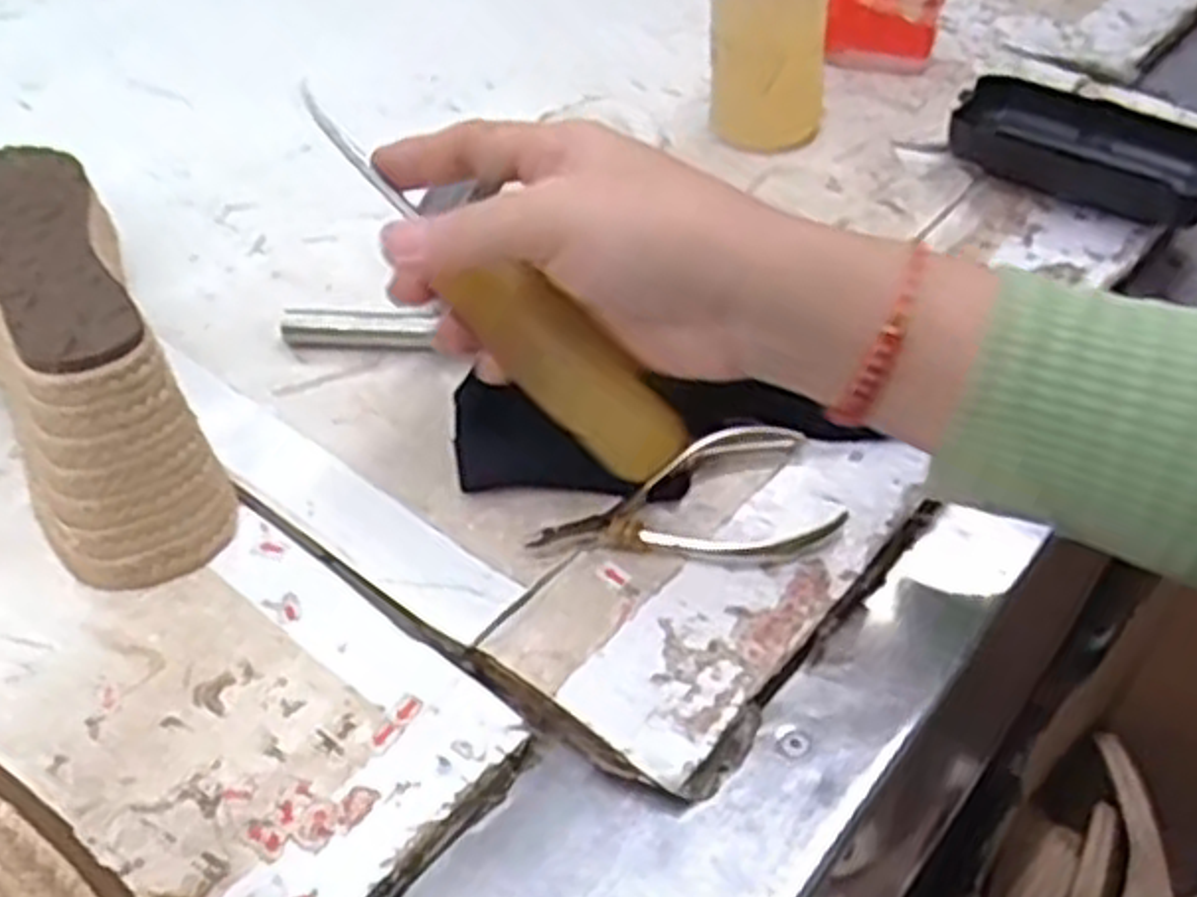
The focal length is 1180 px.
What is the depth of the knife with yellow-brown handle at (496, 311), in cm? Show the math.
Opposite edges: (302, 99), (665, 466)
Actual size ~ 16.1 cm
Size in pixels = sqrt((665 - 302)**2 + (466 - 99)**2) = 516 px
Depth = focal length * actual size / size in pixels = 1180 * 16.1 / 516 = 36.8 cm
